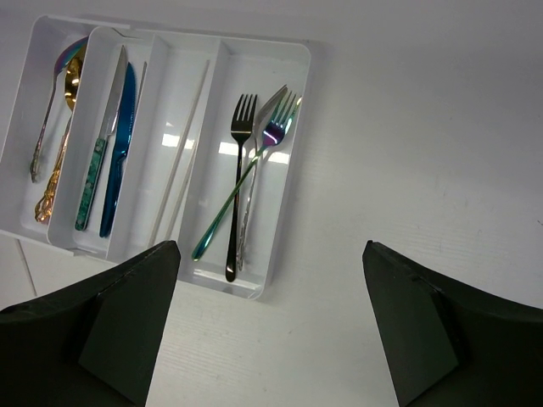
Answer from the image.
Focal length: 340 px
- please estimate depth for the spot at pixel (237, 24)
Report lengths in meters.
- ~0.387 meters
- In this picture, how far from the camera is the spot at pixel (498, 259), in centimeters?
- ~31.7 centimeters
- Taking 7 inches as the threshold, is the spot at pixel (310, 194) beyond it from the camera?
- yes
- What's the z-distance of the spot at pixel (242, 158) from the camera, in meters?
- ~0.368 meters
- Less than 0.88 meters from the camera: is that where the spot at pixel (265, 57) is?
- yes
